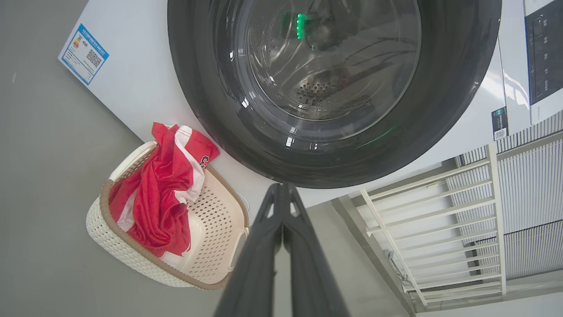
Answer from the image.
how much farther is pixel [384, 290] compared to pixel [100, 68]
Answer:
1.522 m
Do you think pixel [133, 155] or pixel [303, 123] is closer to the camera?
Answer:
pixel [133, 155]
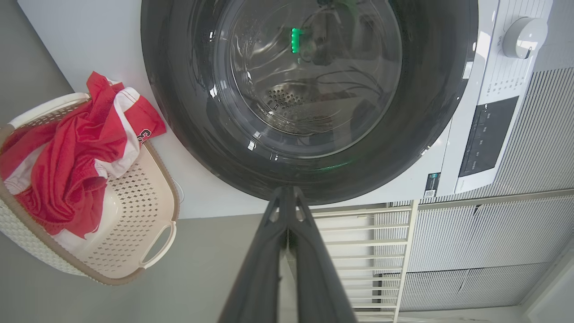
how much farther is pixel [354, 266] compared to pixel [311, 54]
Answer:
1.795 m
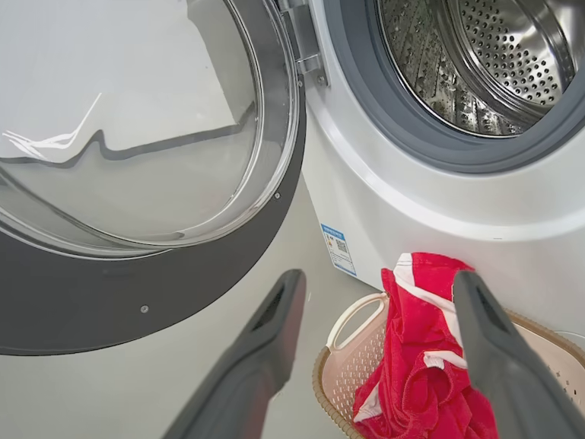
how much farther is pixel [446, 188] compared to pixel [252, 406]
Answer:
0.399 m
